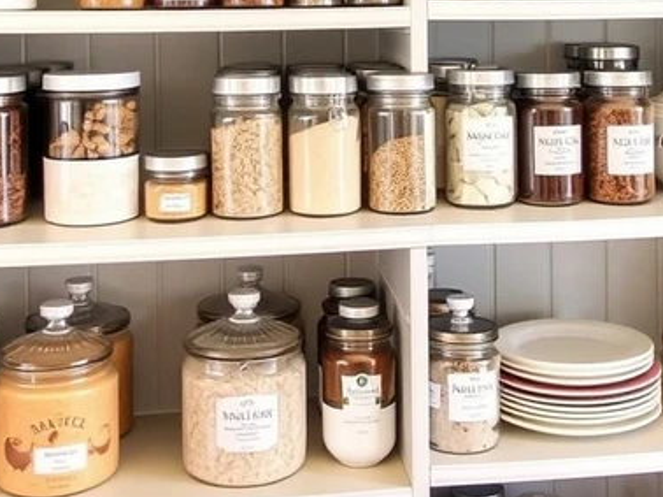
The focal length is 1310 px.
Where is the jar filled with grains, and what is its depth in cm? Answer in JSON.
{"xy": [246, 143], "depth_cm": 140.5}
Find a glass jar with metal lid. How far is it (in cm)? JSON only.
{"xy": [242, 397], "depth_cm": 138.4}
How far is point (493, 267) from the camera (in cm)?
169.8
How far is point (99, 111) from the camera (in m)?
1.389
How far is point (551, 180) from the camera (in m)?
1.464
